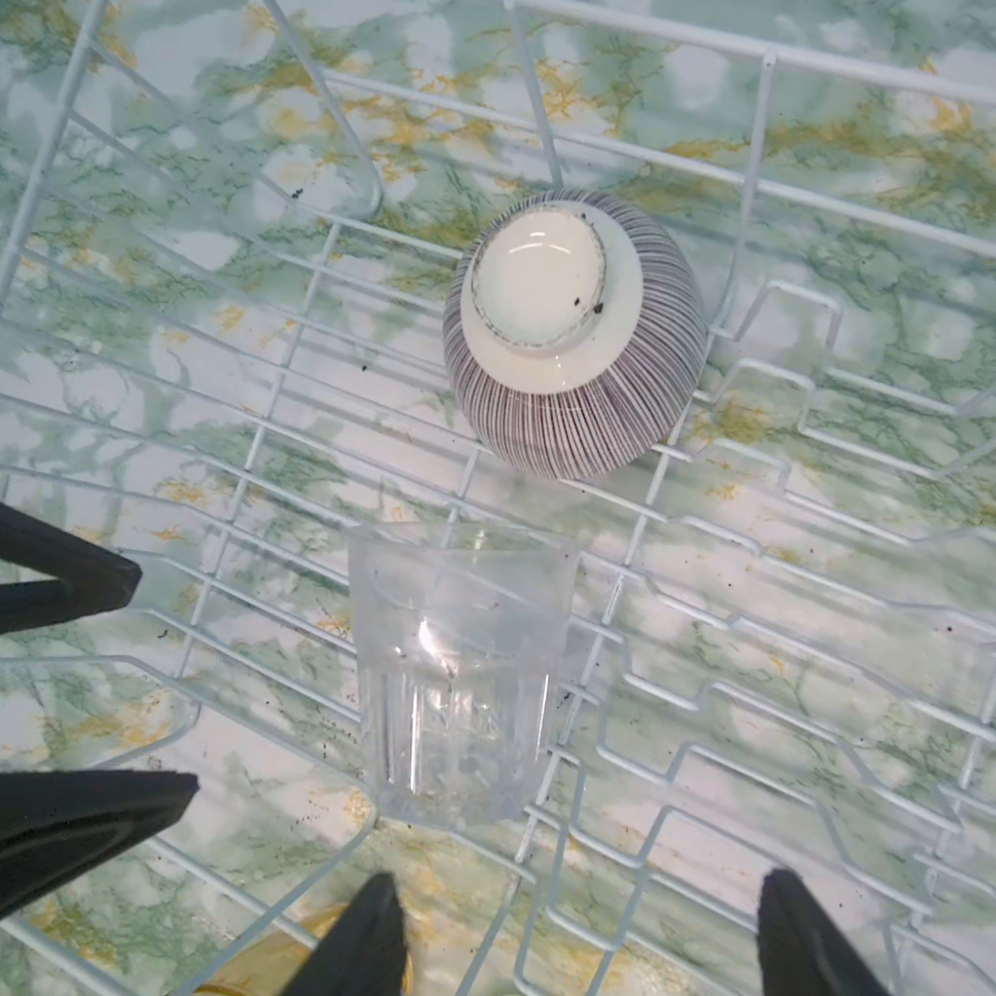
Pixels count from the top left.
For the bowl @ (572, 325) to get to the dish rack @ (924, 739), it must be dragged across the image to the right.
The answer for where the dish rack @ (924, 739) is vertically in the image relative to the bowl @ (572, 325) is down.
